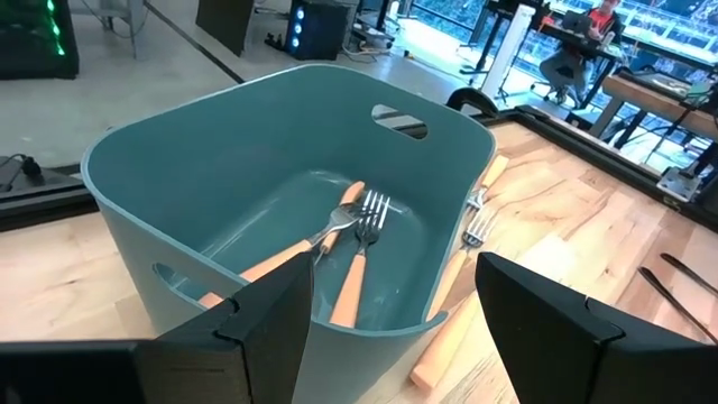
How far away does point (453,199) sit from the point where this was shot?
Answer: approximately 13.0 inches
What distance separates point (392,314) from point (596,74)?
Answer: approximately 152.0 inches
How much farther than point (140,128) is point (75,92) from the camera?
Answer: approximately 58.7 inches
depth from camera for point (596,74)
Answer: approximately 128.5 inches
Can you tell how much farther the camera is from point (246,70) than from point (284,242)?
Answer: approximately 78.9 inches
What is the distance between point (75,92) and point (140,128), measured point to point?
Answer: approximately 78.4 inches
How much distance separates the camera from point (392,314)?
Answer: approximately 11.0 inches
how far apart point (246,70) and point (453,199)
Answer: approximately 90.9 inches
